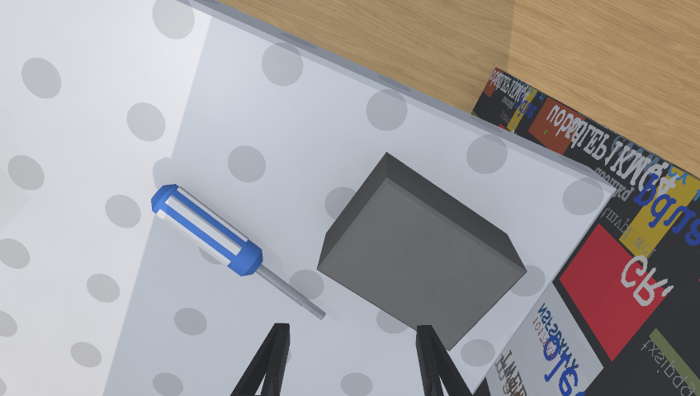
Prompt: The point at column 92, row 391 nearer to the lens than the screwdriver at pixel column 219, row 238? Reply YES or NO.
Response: NO

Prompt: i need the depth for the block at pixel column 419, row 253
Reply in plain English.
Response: About 15.5 centimeters.

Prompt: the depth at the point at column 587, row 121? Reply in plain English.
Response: It's about 40.1 centimeters away.

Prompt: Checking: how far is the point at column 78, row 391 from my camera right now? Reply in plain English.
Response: Estimated at 23.0 centimeters.

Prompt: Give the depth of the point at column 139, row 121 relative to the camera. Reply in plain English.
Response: Maybe 17.7 centimeters.

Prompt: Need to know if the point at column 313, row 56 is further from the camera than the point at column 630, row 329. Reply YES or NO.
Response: NO

